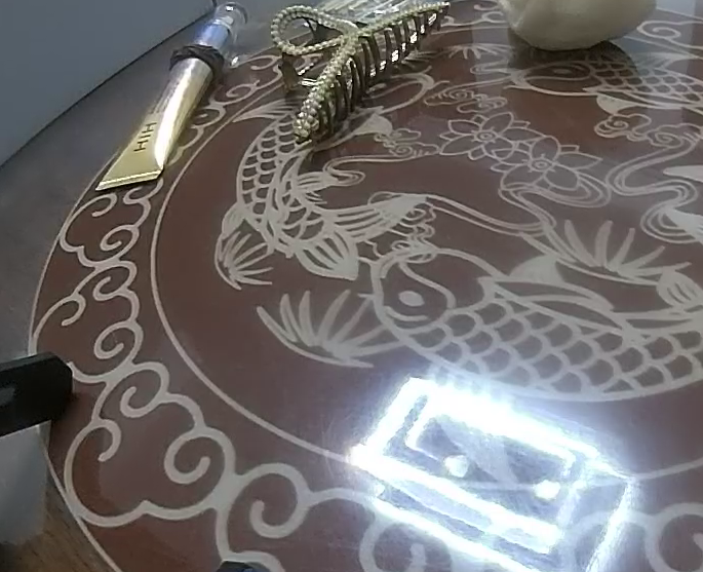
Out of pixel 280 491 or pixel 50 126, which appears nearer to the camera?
pixel 280 491

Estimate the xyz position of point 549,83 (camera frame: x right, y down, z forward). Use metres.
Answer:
(0.069, -0.076, 0.218)

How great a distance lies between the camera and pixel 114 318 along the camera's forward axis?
17.8cm

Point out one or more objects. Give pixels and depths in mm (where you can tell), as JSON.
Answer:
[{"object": "gold tube", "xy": [168, 117], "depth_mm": 252}, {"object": "grey-white box wall", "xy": [41, 22]}]

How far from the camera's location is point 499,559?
101mm

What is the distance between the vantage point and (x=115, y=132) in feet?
0.920

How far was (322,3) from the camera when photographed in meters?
0.330

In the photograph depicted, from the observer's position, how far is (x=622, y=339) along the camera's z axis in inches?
5.04

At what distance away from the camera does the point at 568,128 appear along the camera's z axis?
193 millimetres

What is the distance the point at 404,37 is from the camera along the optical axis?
24.9cm

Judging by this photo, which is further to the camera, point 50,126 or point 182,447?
point 50,126

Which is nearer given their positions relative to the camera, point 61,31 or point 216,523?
point 216,523

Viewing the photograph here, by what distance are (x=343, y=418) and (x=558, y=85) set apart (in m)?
0.151

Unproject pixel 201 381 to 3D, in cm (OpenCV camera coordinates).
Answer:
(-3.7, 2.2, 15.1)

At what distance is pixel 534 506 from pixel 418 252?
0.254 ft

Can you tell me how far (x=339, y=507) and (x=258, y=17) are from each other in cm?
31.3

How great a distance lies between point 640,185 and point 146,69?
0.925ft

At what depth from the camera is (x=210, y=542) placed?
4.69 inches
